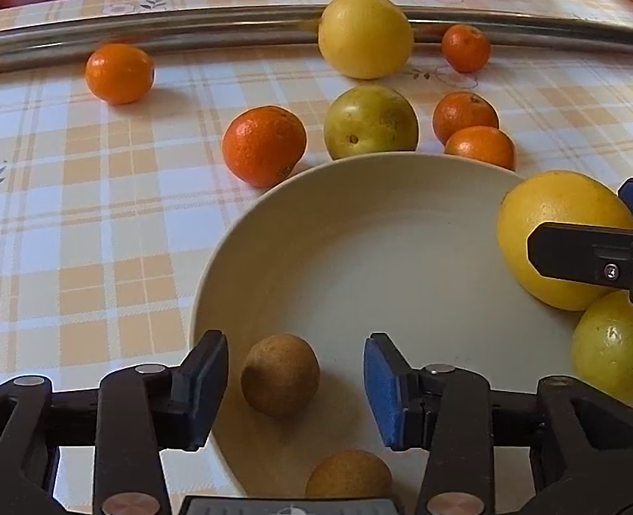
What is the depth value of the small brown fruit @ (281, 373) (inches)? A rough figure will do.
Approximately 7 inches.
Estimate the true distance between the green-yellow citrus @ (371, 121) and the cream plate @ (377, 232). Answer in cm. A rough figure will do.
5 centimetres or so.
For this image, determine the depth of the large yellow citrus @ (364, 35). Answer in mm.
Around 308 millimetres.
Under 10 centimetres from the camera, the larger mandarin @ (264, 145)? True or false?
false
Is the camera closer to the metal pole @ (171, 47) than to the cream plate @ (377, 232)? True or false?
false
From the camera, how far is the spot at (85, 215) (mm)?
I'd estimate 240 millimetres.
